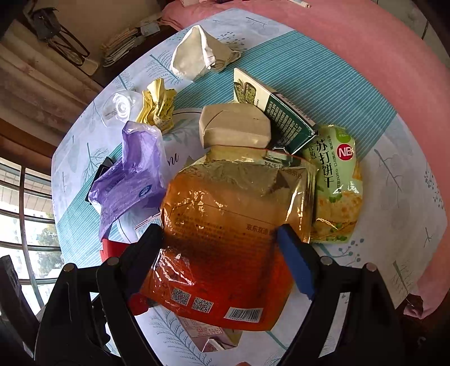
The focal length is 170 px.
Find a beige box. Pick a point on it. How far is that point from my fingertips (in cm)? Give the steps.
Where the fingertips would meet: pixel (222, 223), depth: about 12.9 cm
Beige box: pixel (236, 127), depth: about 13.6 cm
Forward = object depth - fingertip depth = 13.6 - 12.9 = 0.7 cm
Right of the fingertips: about 1.2 cm
Down from the fingertips: about -7.6 cm
Total distance = sqrt(forward^2 + right^2 + down^2) = sqrt(0.7^2 + 1.2^2 + (-7.6)^2) = 7.7 cm
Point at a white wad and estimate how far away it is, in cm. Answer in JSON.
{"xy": [200, 53], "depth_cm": 19.2}
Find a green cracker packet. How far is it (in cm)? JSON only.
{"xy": [335, 183], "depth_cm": 13.5}
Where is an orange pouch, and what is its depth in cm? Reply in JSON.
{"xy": [225, 225], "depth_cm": 10.7}
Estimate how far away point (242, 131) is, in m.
0.135
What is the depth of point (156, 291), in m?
0.106
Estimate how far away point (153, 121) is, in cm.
18.5
